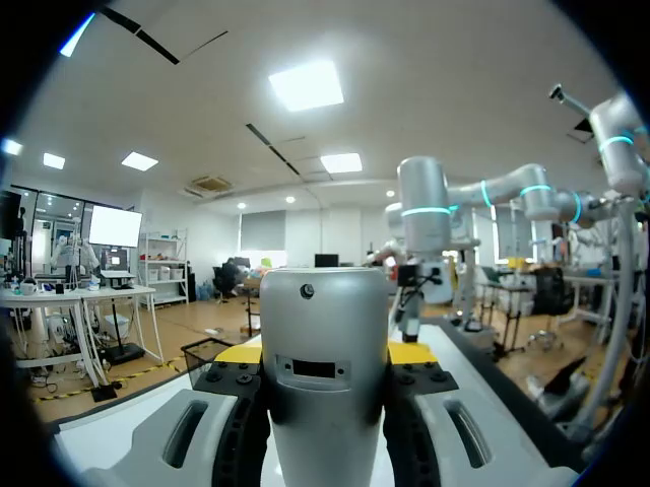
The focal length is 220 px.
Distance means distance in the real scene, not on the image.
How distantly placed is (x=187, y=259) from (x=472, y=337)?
5.62m

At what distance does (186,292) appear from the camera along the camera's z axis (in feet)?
13.48

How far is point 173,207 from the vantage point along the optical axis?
159.66 inches

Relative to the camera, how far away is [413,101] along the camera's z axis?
1.76m

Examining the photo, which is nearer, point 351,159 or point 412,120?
point 412,120

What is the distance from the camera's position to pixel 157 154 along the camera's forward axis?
90.42 inches

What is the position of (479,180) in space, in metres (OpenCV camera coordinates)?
(3.073, -1.455, 3.460)

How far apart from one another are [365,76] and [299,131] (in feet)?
3.94

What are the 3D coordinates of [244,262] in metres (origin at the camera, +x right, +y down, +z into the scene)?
(-2.260, 0.300, 5.370)

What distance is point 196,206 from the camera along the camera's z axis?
4.70m

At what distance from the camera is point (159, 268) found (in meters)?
3.50

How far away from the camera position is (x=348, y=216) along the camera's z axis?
17.003ft

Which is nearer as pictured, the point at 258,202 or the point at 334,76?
the point at 334,76

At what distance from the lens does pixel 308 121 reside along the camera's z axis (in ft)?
7.31

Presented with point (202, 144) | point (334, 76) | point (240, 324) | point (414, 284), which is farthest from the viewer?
point (240, 324)

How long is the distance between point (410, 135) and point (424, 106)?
63.5 centimetres

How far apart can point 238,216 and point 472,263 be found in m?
5.73

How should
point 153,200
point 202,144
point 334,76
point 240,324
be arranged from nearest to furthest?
point 334,76 < point 202,144 < point 240,324 < point 153,200

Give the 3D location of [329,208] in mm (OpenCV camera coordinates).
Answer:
(-9, -1051, 5263)

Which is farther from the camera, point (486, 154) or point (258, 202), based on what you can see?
point (258, 202)

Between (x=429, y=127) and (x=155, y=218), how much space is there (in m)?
5.40

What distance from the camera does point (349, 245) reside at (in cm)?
513.7

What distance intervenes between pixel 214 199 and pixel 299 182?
2.23 m
